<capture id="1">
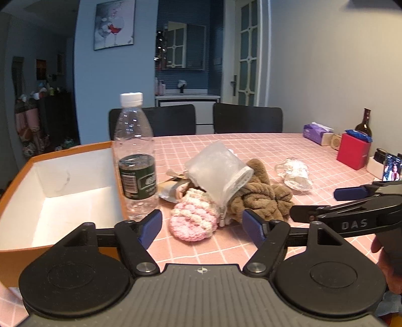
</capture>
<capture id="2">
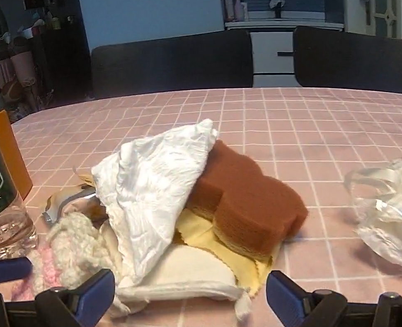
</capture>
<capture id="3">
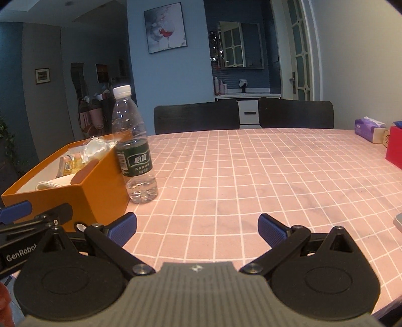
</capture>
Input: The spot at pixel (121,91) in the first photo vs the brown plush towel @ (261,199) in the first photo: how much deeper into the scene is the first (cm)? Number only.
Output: 139.7
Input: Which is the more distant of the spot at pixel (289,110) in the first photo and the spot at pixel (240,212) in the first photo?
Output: spot at pixel (289,110) in the first photo
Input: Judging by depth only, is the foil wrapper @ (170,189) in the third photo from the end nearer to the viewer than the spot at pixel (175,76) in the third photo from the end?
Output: yes
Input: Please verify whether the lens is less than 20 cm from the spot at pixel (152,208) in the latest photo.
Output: no
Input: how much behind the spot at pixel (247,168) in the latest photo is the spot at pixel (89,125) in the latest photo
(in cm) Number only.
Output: 211.1
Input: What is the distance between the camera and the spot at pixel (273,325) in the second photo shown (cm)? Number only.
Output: 18.6
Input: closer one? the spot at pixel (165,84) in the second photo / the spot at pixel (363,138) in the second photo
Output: spot at pixel (363,138) in the second photo
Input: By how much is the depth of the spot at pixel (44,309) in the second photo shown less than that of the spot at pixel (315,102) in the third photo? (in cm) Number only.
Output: 69.7
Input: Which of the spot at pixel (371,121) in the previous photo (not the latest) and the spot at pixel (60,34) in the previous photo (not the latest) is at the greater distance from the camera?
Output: spot at pixel (60,34) in the previous photo (not the latest)
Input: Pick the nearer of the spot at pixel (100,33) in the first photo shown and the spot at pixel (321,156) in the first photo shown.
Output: spot at pixel (321,156) in the first photo shown
